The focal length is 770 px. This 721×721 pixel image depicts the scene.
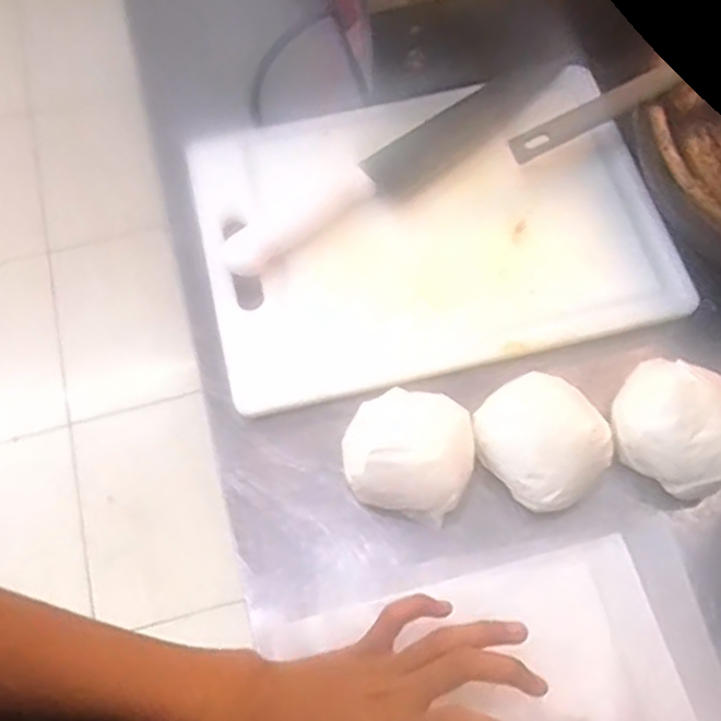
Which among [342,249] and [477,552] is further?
[342,249]

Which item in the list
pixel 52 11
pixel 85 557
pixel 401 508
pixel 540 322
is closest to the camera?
pixel 401 508

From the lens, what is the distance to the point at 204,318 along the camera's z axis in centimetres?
56.4

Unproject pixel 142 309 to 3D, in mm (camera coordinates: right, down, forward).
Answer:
(-413, -96, 1462)

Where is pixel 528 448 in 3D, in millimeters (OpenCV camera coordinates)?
(109, 57, 499)

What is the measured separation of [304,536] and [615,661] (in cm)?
20.9

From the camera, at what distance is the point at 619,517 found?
1.700 ft

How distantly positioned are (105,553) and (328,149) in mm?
947

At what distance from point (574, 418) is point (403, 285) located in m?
0.16

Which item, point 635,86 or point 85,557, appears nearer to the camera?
point 635,86

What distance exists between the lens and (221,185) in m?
0.59

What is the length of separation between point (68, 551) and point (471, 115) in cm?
103.3

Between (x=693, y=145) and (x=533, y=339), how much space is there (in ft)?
0.63

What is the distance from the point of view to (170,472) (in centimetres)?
136.0

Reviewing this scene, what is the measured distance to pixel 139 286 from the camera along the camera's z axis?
1461mm

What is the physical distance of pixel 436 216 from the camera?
59.7 cm

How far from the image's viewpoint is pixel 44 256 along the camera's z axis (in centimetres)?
148.9

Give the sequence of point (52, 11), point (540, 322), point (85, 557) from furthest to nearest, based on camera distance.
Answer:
1. point (52, 11)
2. point (85, 557)
3. point (540, 322)

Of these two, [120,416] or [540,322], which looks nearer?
[540,322]

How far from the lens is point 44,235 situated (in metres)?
1.49

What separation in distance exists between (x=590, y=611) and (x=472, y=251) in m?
0.27

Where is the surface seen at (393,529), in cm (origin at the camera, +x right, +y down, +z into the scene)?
(2.2, 11.3, 51.6)

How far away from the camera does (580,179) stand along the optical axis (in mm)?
611
